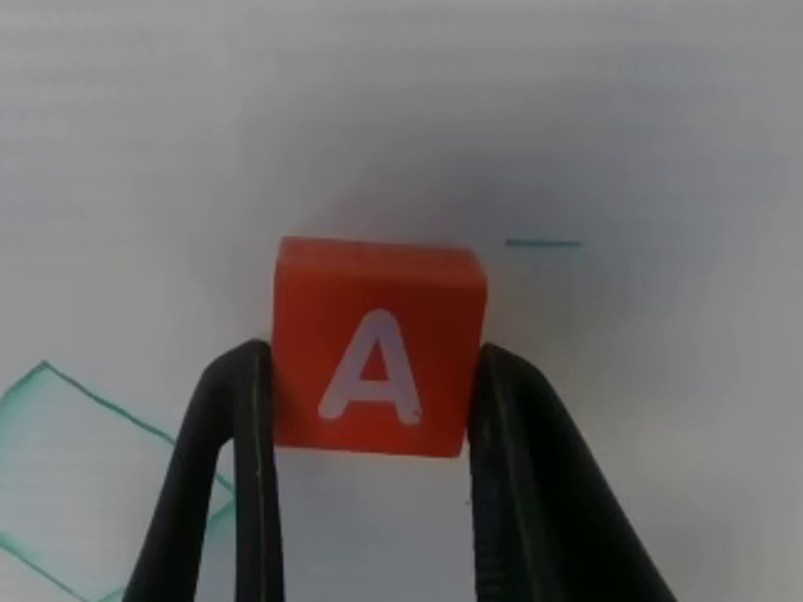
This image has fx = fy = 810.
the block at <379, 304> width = 30 mm
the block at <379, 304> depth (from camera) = 115 mm
